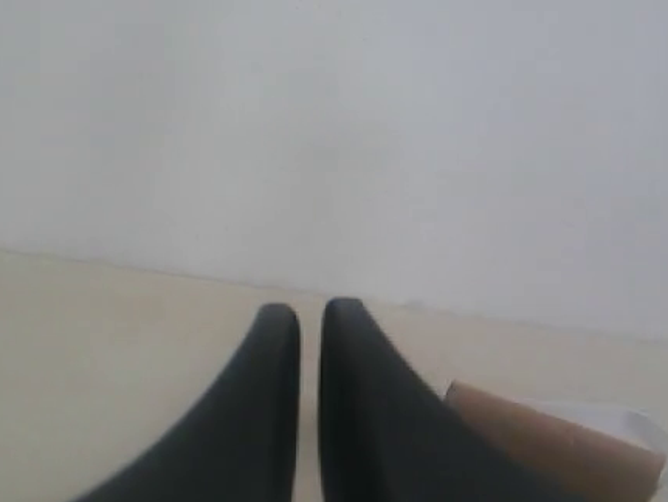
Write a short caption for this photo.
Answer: A robot gripper reaches over a pale surface near a brown object and something white.
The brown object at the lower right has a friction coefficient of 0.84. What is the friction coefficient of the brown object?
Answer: 0.84
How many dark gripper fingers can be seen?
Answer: There are two dark gripper fingers.
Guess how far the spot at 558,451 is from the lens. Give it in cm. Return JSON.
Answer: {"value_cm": 53.5}
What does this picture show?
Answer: It shows a blurry view of two dark gripper fingers over a beige surface, with a brown object and a white item at the lower right and a plain pale wall behind.
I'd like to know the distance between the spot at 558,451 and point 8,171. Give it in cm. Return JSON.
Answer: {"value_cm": 48.0}
